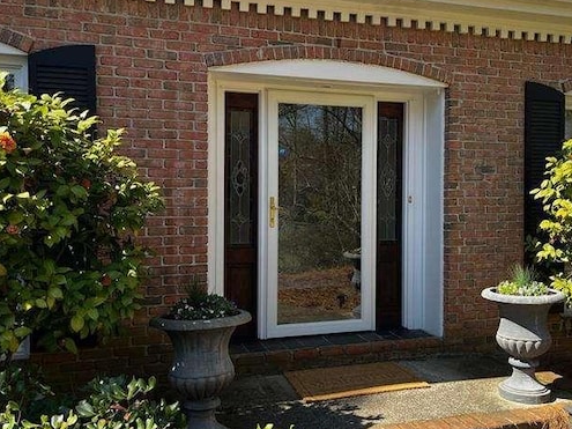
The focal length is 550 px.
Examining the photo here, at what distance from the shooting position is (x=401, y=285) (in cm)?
532

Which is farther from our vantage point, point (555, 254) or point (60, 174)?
point (555, 254)

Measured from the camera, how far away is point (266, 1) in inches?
172

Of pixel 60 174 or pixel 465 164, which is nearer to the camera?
pixel 60 174

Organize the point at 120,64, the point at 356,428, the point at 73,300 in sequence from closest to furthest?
1. the point at 73,300
2. the point at 356,428
3. the point at 120,64

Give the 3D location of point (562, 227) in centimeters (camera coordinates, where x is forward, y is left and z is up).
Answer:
(422, -216, -10)

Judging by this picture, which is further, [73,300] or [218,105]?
[218,105]

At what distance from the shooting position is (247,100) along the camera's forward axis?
191 inches

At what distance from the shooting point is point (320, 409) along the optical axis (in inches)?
150

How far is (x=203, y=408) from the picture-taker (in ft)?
11.2

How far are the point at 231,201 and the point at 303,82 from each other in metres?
1.20

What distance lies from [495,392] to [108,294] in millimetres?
2900

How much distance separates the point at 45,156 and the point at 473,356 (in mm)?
3889

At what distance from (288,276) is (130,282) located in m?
2.24

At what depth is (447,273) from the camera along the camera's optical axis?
4.94 meters

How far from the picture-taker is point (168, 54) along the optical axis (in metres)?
4.24

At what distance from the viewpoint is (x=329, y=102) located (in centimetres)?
504

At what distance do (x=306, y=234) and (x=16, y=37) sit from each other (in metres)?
2.76

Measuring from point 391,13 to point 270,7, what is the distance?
3.44 feet

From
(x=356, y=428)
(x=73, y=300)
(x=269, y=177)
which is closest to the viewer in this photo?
(x=73, y=300)

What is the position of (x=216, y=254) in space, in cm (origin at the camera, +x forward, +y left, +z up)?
(475, 59, -34)

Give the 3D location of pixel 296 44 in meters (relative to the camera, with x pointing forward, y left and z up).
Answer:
(4.50, -0.09, 1.39)

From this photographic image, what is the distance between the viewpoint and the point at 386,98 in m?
5.15
